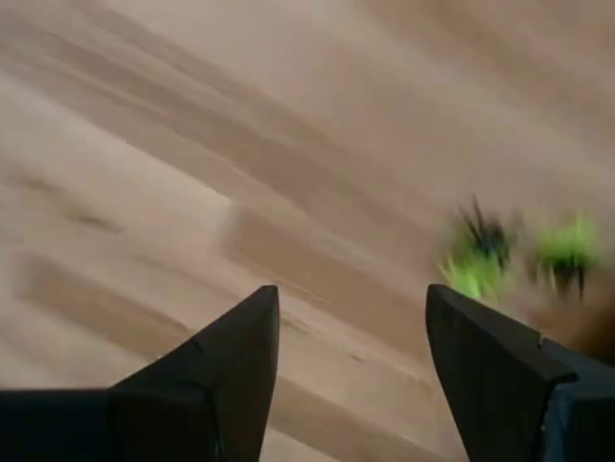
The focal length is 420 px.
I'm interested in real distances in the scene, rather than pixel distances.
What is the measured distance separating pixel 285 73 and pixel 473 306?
0.13 metres

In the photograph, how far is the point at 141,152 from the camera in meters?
0.20

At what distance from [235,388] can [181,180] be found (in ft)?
0.51

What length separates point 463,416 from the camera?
8.4 cm

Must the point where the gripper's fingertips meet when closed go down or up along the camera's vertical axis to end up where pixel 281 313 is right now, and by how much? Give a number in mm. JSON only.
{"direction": "down", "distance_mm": 26}

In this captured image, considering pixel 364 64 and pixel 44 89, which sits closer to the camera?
pixel 364 64

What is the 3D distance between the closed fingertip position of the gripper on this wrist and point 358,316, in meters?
0.11

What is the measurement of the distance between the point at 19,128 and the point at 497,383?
0.24 metres

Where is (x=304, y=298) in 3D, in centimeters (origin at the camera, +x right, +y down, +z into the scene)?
(-0.2, 3.5, 21.9)

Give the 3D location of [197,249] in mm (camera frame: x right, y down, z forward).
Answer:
(-57, 10, 220)

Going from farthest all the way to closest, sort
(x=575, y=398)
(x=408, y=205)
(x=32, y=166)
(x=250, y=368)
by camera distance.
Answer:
1. (x=32, y=166)
2. (x=408, y=205)
3. (x=250, y=368)
4. (x=575, y=398)

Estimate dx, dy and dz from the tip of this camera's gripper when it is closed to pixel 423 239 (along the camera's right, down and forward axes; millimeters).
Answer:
(40, -15, 83)

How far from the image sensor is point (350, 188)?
0.19 meters

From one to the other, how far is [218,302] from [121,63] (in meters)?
0.13

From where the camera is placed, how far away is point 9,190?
22.8cm

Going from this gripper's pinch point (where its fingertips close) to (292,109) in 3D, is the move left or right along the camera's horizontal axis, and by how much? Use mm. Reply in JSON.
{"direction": "left", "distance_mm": 20}

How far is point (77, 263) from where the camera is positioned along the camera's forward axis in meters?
0.24

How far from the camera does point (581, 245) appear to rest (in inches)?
6.99

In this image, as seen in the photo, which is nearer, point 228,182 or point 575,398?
point 575,398

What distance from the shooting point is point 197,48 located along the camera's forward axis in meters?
0.18

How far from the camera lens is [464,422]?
0.275ft

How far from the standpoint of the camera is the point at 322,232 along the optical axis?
20.1 cm

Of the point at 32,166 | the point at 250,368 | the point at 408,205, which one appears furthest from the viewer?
the point at 32,166

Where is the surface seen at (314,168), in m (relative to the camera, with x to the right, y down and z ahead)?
(0.003, -0.028, 0.189)

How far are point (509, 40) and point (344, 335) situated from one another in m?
0.16

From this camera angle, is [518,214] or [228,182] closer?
[518,214]

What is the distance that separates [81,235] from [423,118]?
0.19 meters
